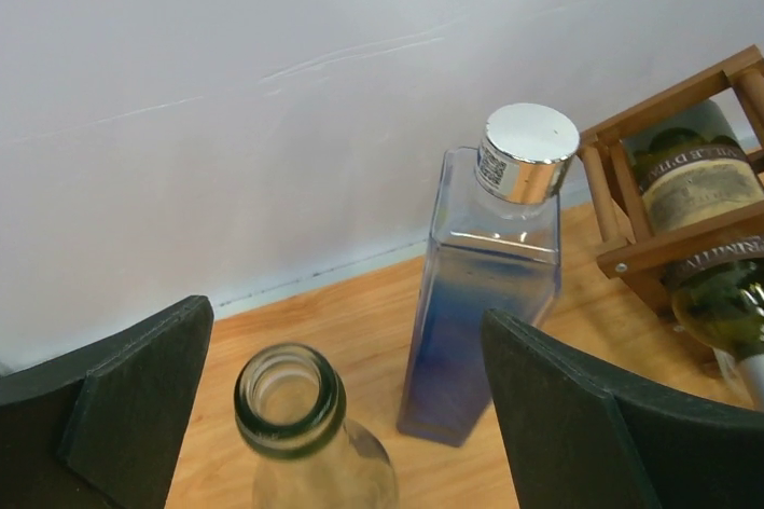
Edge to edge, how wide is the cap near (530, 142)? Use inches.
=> Around 1.2 inches across.
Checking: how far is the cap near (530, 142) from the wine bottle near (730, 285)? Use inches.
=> Best guess: 8.5 inches.
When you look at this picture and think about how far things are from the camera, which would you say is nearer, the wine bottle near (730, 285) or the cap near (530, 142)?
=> The cap is closest.
